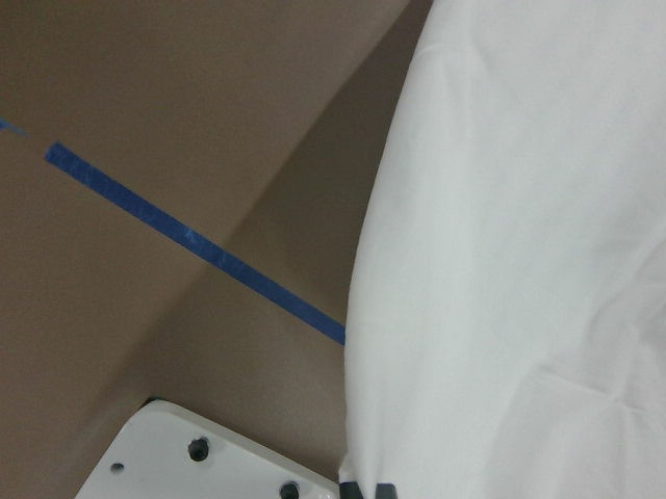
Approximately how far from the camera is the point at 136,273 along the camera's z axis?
27.3 centimetres

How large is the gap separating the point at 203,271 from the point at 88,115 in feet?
0.34

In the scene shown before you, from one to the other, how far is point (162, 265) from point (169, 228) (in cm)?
2.2

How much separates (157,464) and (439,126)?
245 millimetres

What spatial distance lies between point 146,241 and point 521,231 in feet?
0.69

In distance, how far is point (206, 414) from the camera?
293 mm

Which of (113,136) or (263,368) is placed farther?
(263,368)

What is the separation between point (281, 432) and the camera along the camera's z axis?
30.6 cm

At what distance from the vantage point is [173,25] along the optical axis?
0.844ft

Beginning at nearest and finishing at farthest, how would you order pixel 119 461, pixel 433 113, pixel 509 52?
pixel 433 113 → pixel 509 52 → pixel 119 461

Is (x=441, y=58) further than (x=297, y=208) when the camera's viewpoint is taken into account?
No

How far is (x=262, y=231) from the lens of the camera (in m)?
0.28

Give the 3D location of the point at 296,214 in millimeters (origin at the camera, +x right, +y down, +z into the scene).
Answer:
(-22, -22, 286)

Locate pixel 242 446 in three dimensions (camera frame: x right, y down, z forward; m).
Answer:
(-0.055, 0.118, 0.293)

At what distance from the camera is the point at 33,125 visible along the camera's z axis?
0.25m

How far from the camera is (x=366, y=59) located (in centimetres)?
27.9

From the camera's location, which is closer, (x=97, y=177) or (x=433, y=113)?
(x=433, y=113)

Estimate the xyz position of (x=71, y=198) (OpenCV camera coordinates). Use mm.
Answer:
(-141, -29, 259)

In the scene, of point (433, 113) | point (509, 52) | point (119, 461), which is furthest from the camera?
point (119, 461)

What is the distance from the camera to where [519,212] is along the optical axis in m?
0.27

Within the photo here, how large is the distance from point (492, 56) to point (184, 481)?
293mm

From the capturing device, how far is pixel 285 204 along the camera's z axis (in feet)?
0.93

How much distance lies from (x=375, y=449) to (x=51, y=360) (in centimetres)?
19.2
